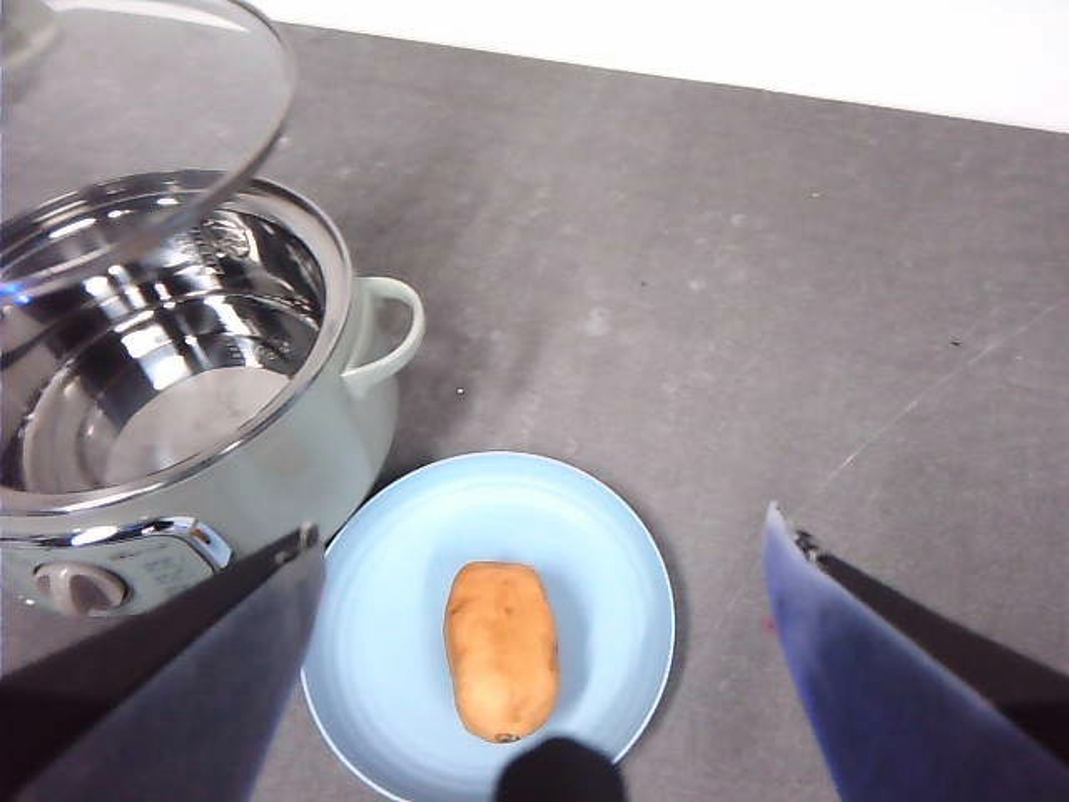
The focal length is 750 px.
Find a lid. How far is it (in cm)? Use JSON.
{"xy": [121, 87], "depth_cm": 76.6}
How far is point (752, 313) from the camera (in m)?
0.559
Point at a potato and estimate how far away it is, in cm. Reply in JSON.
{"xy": [498, 617], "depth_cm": 36.9}
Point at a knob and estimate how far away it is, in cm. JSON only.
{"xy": [79, 588], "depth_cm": 35.6}
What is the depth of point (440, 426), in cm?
50.8
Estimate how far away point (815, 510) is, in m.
0.462
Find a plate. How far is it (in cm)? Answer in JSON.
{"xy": [498, 505], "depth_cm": 46.3}
